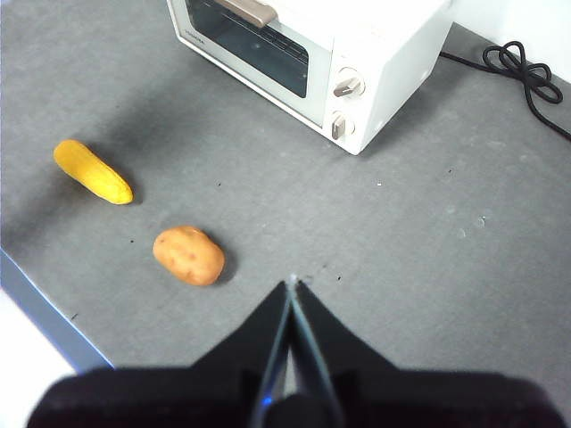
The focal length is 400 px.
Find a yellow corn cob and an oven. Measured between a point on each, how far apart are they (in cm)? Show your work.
Yellow corn cob: pixel (92, 172), depth ≈ 54.3 cm
Oven: pixel (357, 53), depth ≈ 43.9 cm
Gap across the image ≈ 35.9 cm
Depth gap = 54.3 − 43.9 = 10.4 cm
Total distance = √(gap across the image² + depth gap²) = √(35.9² + 10.4²) = 37.4 cm
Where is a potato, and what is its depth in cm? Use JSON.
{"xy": [188, 255], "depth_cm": 47.7}
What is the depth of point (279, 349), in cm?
10.2
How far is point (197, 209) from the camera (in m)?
0.562
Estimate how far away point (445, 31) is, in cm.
55.4
